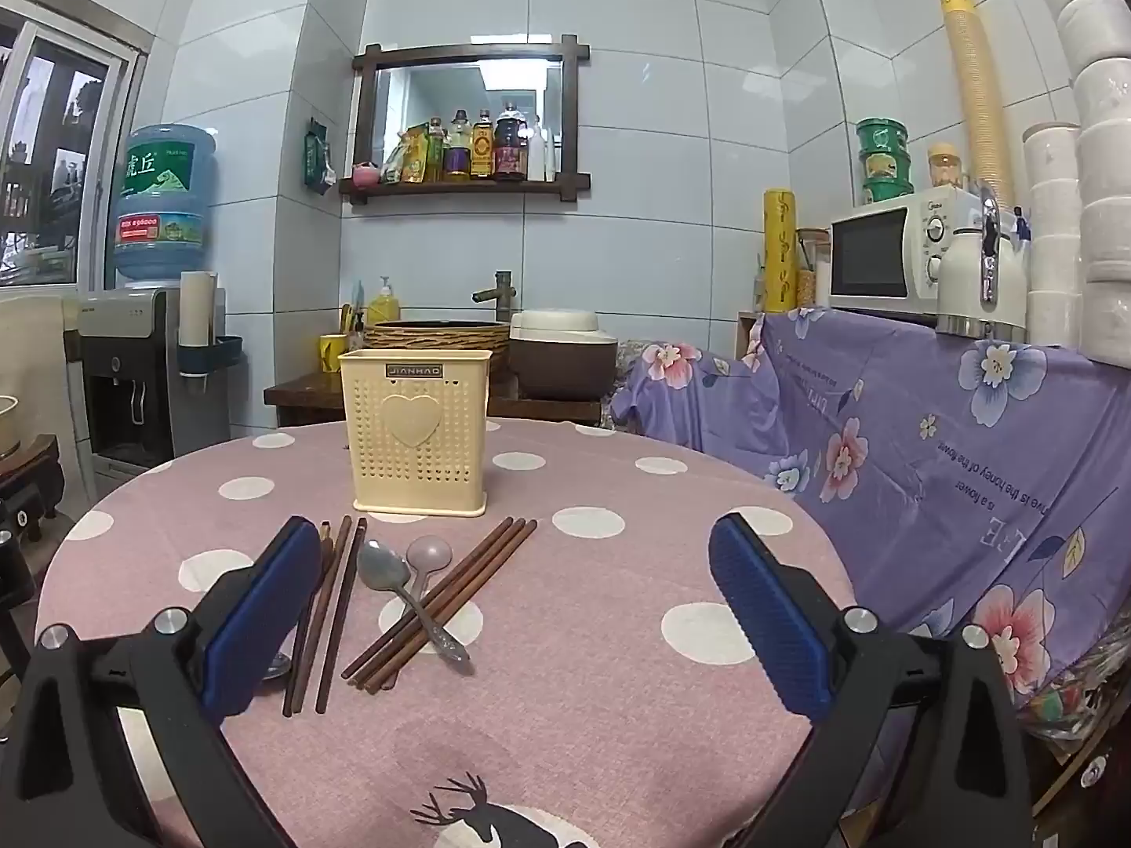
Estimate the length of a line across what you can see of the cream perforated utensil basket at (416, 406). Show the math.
Real size ≈ 13.3 cm
Edge pixels: (348, 429), (485, 434)
Apparent size = sqrt((485 - 348)^2 + (434 - 429)^2) = 137 px
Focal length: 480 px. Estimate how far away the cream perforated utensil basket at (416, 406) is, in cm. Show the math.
Distance = focal length * real size / apparent size = 480 * 13.3 / 137 = 46.6 cm
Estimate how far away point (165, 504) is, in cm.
41.1
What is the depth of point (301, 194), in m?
1.173
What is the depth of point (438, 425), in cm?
44.3
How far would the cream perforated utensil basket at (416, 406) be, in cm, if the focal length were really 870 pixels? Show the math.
Distance = focal length * real size / apparent size = 870 * 13.3 / 137 = 84.5 cm
